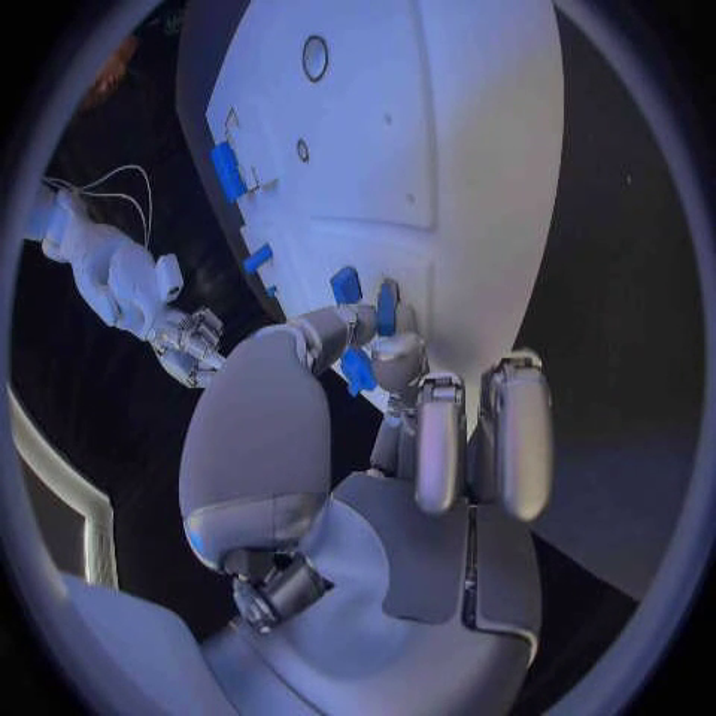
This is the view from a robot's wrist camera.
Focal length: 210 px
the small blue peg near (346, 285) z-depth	6 in
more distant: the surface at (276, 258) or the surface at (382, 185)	The surface at (276, 258)
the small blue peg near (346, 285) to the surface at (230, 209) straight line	13 in
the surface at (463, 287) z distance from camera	4 in
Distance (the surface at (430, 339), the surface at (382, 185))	3 in
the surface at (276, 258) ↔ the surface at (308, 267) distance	3 in
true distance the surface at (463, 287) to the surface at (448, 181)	2 in
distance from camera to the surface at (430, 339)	5 in
